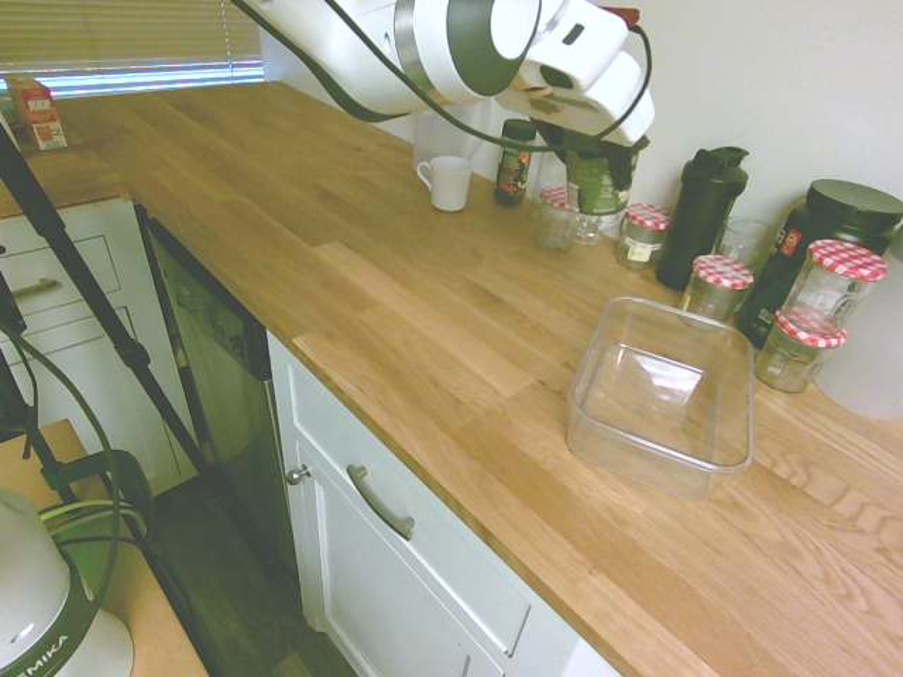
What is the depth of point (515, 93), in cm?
58.1
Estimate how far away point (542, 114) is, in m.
0.58
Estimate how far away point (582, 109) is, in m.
0.51
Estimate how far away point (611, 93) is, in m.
0.46
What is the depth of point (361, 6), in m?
0.42
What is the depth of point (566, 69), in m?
0.45
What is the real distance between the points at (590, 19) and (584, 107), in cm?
7.4
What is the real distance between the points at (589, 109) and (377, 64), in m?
0.20
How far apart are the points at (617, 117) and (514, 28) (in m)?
0.14
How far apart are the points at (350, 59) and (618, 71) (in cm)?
22.0
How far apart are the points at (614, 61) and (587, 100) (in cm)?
4.3
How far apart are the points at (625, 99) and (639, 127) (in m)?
0.03
